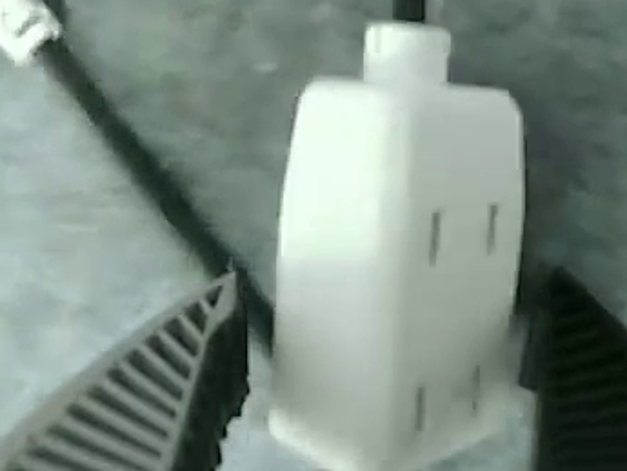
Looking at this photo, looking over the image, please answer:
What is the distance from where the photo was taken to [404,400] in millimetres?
103

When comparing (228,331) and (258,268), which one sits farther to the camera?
(258,268)

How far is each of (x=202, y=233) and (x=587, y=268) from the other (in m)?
0.061

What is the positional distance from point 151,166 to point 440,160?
0.057 meters

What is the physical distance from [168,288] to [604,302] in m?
0.071

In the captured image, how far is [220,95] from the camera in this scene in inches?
5.16

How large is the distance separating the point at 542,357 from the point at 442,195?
25 mm

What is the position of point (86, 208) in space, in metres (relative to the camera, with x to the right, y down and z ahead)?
(-0.040, -0.005, 0.144)

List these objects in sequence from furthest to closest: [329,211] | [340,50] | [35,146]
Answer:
[35,146] → [340,50] → [329,211]

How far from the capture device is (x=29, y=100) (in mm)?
143

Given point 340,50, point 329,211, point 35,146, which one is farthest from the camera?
point 35,146

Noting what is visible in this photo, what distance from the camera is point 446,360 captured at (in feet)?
0.350

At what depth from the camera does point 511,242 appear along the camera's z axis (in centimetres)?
11.0

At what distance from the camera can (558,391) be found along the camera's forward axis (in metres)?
0.098

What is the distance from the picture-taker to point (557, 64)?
0.374 feet

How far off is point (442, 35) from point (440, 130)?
1.3 cm

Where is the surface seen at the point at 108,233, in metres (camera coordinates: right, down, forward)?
(-0.036, 0.000, 0.144)

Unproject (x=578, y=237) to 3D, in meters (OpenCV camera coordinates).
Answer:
(0.039, 0.000, 0.119)

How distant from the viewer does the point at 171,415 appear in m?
0.096

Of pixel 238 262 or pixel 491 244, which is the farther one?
pixel 238 262

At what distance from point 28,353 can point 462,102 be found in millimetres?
98

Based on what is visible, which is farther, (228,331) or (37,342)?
(37,342)

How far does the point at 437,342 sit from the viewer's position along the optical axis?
104 mm
